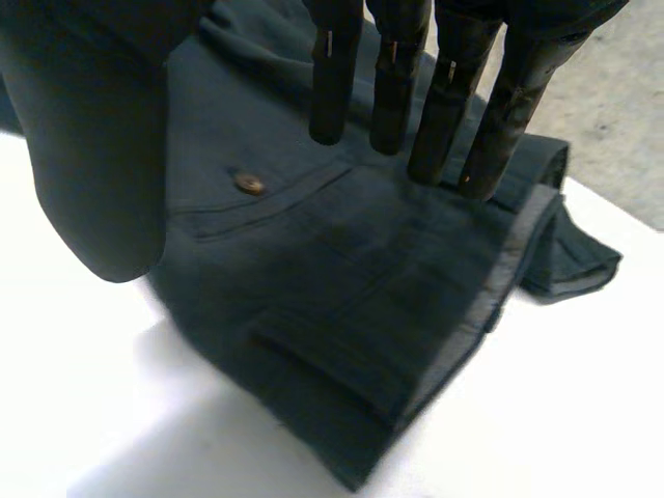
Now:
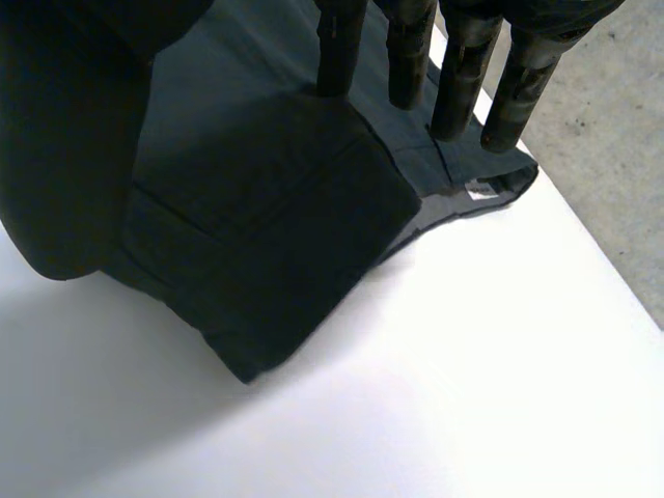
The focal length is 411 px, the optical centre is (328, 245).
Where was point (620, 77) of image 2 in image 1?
[624, 72]
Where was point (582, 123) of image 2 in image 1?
[602, 127]
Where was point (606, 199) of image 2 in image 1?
[661, 192]
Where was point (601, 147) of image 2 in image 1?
[632, 143]
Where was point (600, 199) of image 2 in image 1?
[654, 194]
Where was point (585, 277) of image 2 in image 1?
out of view
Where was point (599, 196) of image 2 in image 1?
[651, 191]
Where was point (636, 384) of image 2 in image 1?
out of view
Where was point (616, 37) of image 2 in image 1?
[604, 39]
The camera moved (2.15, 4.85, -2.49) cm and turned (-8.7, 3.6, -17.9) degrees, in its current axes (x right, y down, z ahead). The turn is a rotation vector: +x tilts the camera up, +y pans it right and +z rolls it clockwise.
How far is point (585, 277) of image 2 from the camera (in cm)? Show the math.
In image 1: out of view, so can't triangulate
Depth ≈ 49.8 cm
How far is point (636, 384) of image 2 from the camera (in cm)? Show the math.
In image 1: out of view, so can't triangulate
Depth ≈ 43.7 cm
